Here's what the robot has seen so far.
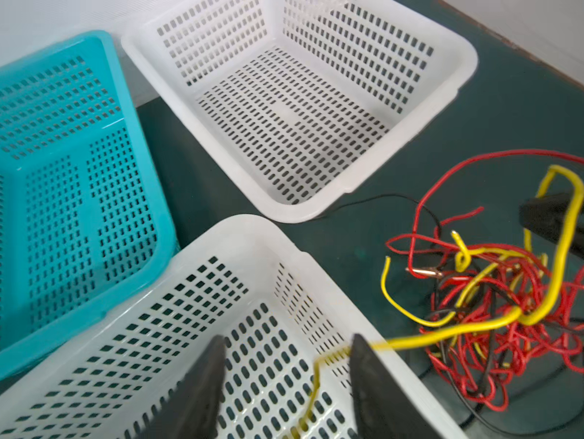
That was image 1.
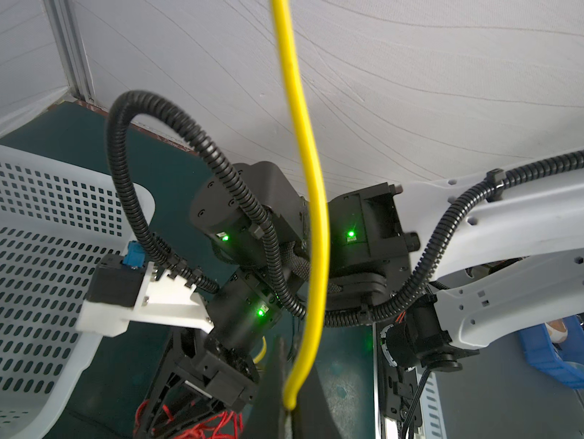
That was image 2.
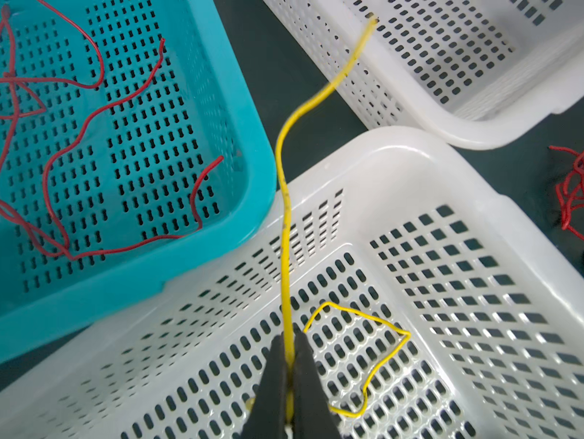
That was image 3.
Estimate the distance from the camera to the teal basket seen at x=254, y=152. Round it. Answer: 11 cm.
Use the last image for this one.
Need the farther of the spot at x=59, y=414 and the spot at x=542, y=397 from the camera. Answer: The spot at x=542, y=397.
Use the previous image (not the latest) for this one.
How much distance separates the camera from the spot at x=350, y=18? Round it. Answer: 37 cm.
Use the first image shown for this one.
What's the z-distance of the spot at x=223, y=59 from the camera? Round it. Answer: 39 cm.
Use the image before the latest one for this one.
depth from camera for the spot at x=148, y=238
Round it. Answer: 16 cm.
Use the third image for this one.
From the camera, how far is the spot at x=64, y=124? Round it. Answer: 22 cm.
